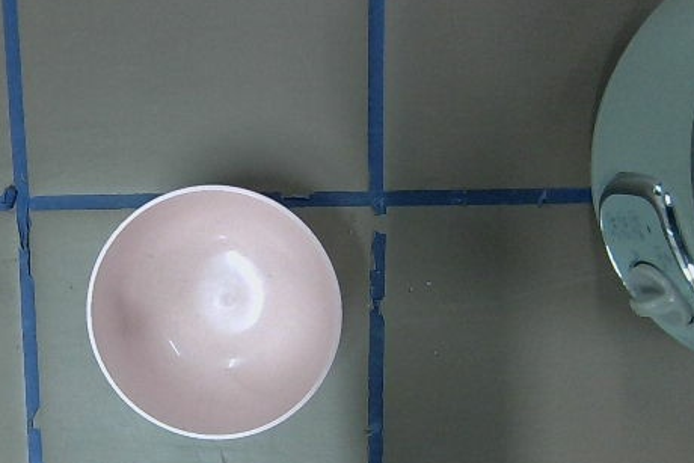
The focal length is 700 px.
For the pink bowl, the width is 14.9 cm.
